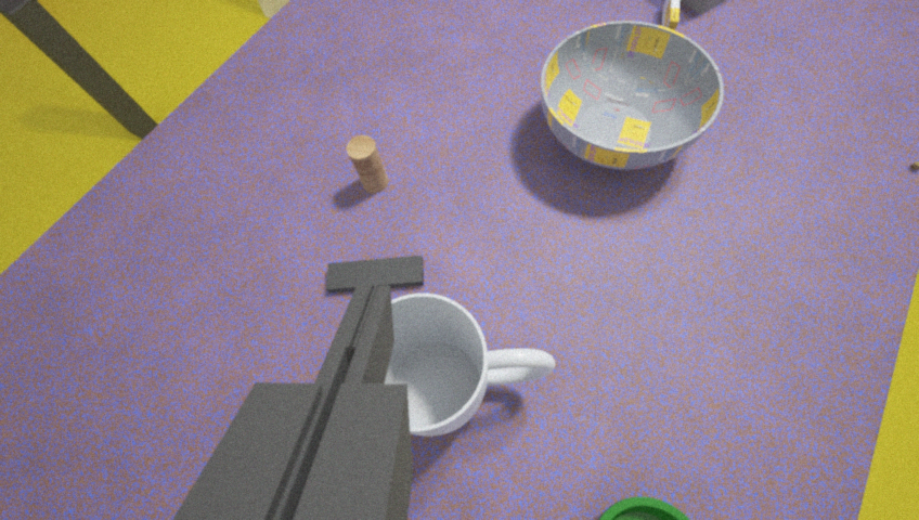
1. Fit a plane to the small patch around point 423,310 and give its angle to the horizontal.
89 degrees.
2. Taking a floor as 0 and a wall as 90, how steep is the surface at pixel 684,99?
53 degrees.
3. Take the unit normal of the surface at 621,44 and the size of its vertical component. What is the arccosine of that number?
73 degrees.
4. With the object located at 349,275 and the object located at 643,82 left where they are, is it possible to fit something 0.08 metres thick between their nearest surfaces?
Yes.
